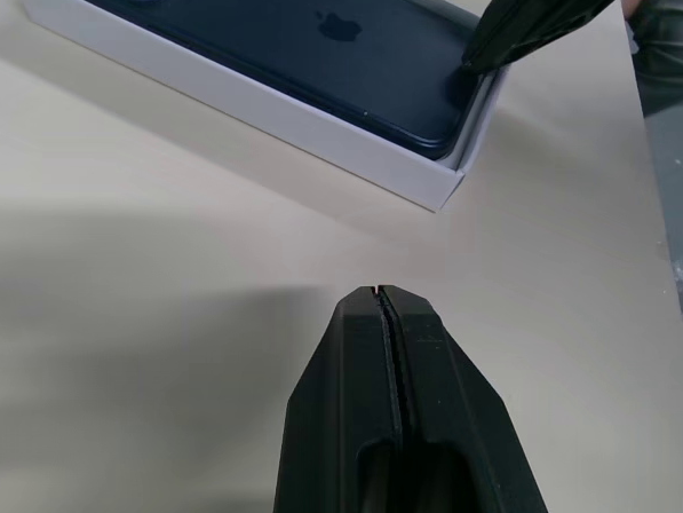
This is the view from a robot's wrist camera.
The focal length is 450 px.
direct distance the white box at <314, 129>–point <38, 93> (meters) = 0.09
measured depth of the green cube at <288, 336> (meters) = Green cube not visible
